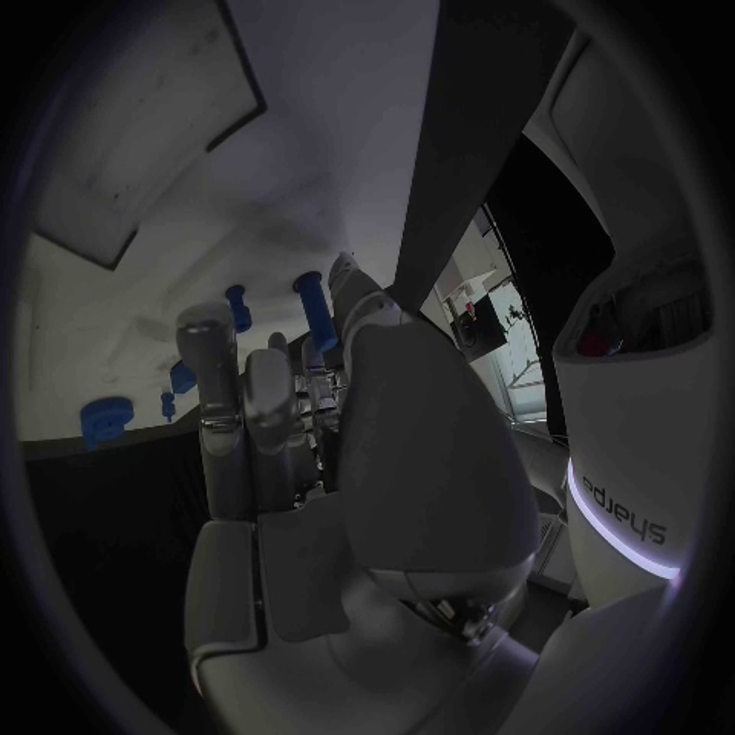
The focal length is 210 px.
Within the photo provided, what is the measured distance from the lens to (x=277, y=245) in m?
0.10

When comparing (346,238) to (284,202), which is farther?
(346,238)

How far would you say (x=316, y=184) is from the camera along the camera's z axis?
76 mm

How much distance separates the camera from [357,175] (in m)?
0.08

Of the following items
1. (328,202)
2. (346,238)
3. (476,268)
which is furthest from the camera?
(476,268)

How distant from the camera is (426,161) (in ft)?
0.30

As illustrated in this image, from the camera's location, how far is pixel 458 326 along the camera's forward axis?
1525mm

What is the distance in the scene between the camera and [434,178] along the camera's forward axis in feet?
0.35

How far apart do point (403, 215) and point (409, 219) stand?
1.2 centimetres

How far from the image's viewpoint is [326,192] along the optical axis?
8.3cm

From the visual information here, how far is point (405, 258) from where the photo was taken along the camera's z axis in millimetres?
191

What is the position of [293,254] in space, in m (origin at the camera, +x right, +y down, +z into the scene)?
(-0.040, -0.052, 0.108)

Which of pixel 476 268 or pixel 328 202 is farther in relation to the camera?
pixel 476 268

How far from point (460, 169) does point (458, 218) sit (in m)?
0.07

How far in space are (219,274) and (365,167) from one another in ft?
0.28

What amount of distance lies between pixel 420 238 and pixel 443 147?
8.6cm

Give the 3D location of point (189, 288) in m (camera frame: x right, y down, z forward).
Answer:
(-0.089, -0.033, 0.082)

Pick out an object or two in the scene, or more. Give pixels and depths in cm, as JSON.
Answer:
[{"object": "peg", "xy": [314, 307], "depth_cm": 12.5}]
